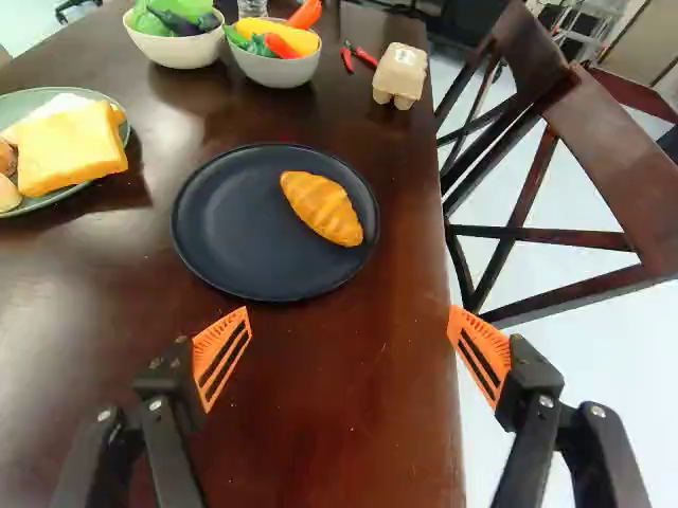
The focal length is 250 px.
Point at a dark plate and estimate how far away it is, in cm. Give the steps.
Location: (238, 227)
Endpoints: (171, 223), (379, 223)
Apparent size = 379 - 171 = 208 px
True size ~ 25.5 cm
Depth = focal length * true size / apparent size = 250 * 25.5 / 208 = 30.6 cm
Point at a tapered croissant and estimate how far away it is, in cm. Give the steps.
Location: (323, 207)
Endpoints: (290, 172), (360, 242)
Apparent size = sqrt((360 - 290)**2 + (242 - 172)**2) = 99 px
True size ~ 13.2 cm
Depth = focal length * true size / apparent size = 250 * 13.2 / 99 = 33.3 cm
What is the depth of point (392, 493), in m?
0.215
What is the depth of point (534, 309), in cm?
42.5
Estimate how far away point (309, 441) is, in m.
0.225
